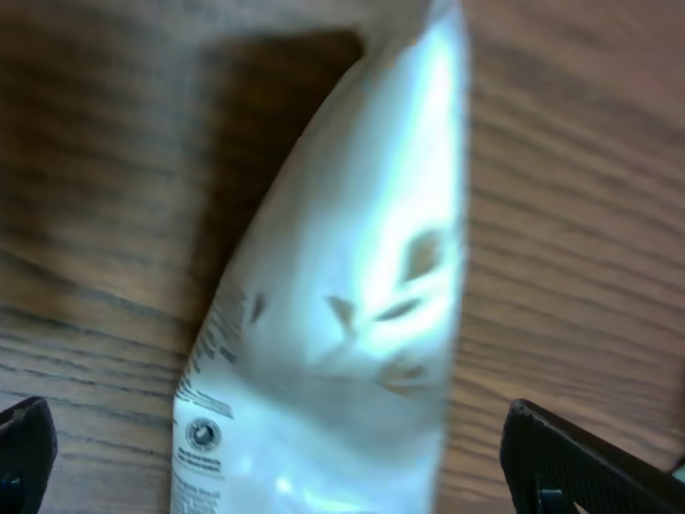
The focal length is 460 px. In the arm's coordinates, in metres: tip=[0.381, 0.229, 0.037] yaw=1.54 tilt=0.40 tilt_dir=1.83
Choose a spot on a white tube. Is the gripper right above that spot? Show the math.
White tube: pixel (331, 343)
Going straight down, the gripper lands at: (258, 398)
Gap right in the picture ≈ 0.015 m
Gap up in the picture ≈ 0.014 m
Picture right, in the arm's axes = (cos(yaw), sin(yaw)) = (cos(1.54), sin(1.54)) = (0.031, 1.000)
Picture up, in the arm's axes = (-sin(yaw), cos(yaw)) = (-1.000, 0.031)
Move = gap right · picture right + gap up · picture up = 0.015 · (0.031, 1.000) + 0.014 · (-1.000, 0.031) = (-0.014, 0.015) m
Goal = tip + move = (0.381, 0.229) + (-0.014, 0.015) = (0.367, 0.244) m
Distance to move = √((-0.014)² + 0.015²) = 0.021 m
Lined up (within 0.02 m)? 0.021 ≥ 0.02, so no
